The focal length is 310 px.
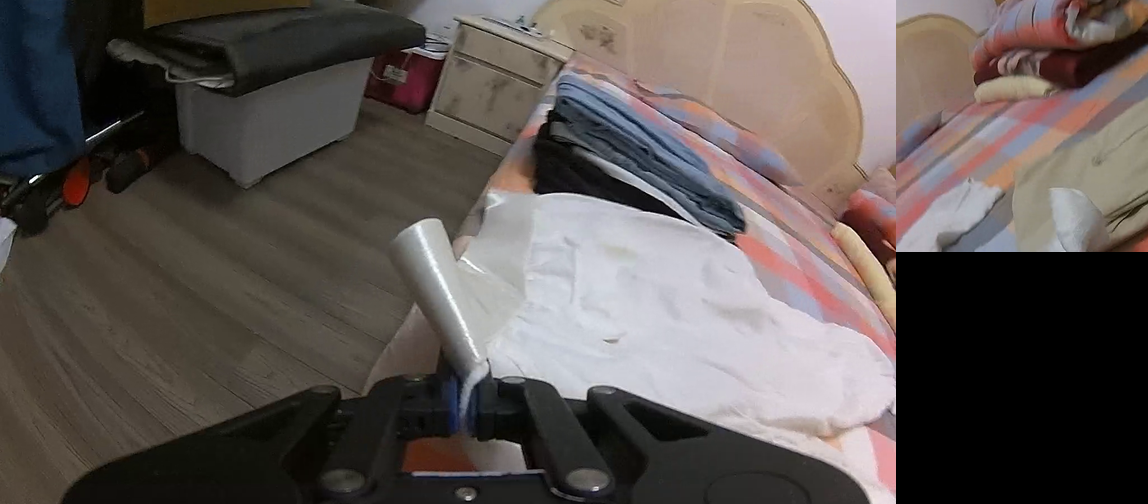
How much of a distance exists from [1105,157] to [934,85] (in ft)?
5.392

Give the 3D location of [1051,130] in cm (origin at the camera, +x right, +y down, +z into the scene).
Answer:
(6.0, 0.9, 64.0)

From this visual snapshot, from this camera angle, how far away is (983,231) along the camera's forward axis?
438 mm

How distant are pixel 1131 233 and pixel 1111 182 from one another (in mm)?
67

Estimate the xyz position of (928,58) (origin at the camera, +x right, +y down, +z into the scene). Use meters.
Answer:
(-0.566, -0.414, 1.825)

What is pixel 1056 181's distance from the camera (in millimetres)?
372

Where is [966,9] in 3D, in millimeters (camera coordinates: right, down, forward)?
(-364, -732, 1888)

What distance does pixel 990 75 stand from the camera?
48.75 inches

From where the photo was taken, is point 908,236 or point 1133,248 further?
point 908,236

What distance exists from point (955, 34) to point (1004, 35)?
3.251 ft

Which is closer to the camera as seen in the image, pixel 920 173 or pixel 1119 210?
pixel 1119 210

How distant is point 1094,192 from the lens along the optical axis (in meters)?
0.312

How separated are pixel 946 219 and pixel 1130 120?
0.333 meters

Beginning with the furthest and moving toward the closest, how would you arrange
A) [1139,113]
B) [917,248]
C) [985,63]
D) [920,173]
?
[985,63] → [920,173] → [917,248] → [1139,113]

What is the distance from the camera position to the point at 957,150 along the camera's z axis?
921mm

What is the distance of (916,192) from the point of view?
810 mm

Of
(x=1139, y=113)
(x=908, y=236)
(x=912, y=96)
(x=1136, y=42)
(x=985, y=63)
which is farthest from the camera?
(x=912, y=96)

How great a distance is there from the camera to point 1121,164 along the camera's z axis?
33.0 centimetres

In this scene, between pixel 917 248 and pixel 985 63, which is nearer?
pixel 917 248

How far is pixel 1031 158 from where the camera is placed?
1.873ft

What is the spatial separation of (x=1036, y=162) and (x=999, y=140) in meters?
0.349

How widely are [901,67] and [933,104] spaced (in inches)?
11.69

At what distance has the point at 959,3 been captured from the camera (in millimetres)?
1862
